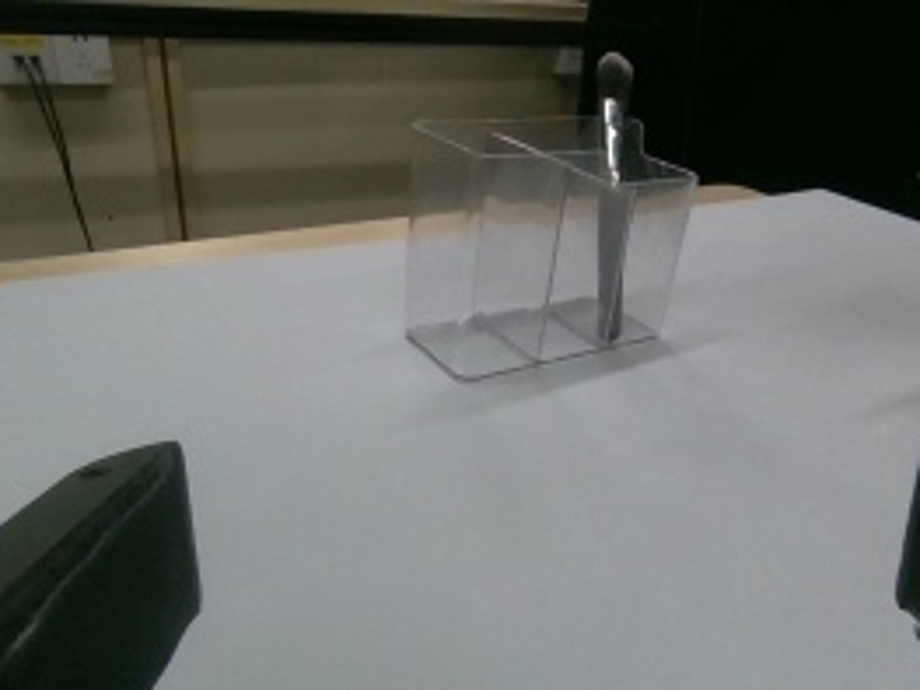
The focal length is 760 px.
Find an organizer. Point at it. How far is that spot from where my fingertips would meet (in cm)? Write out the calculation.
Where the fingertips would meet: pixel (538, 471), depth ≈ 11.4 cm
Organizer: pixel (543, 246), depth ≈ 32.4 cm
Ahead = object depth - fingertip depth = 32.4 - 11.4 = 21.0 cm
Right of the fingertips ≈ 2.0 cm
Down from the fingertips ≈ -8.2 cm
Distance = √(ahead² + right² + down²) = √(21.0² + 2.0² + (-8.2)²) = 22.6 cm
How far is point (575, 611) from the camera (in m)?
0.230
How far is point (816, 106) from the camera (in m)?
1.198
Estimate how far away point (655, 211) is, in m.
0.350
